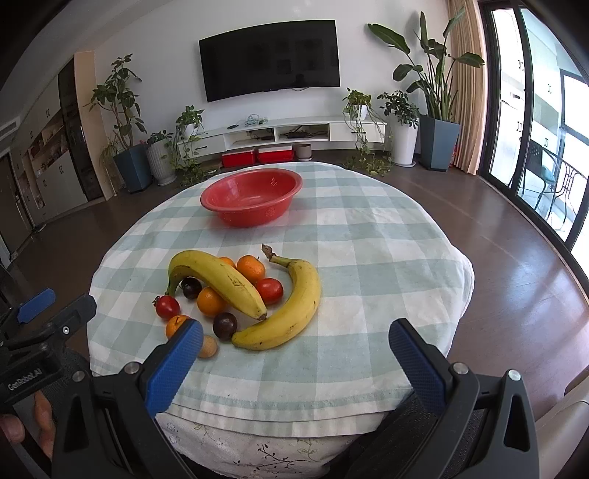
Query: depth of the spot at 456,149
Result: 73 inches.
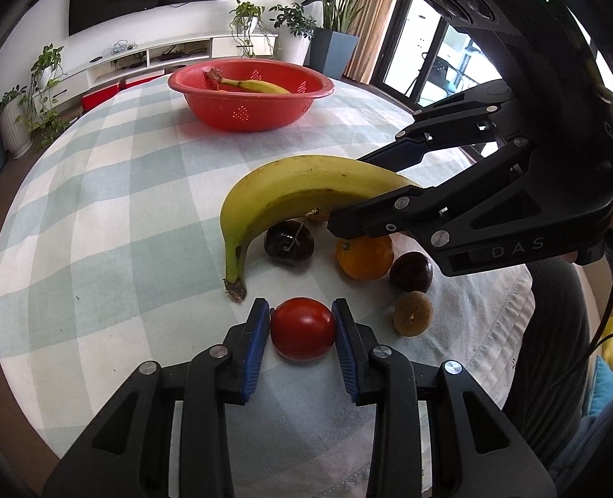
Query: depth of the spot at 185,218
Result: 6 inches.
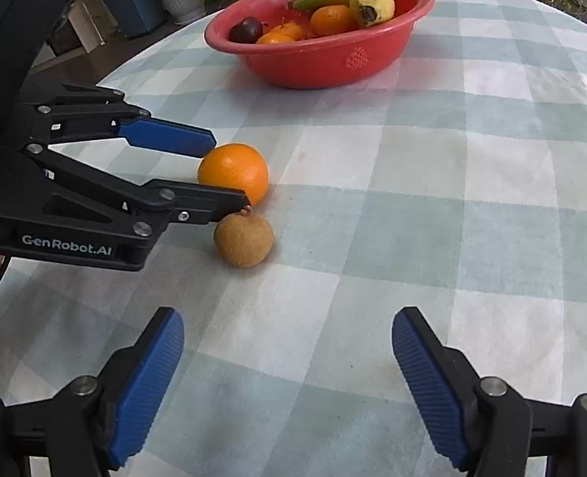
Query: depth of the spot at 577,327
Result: 5 inches.
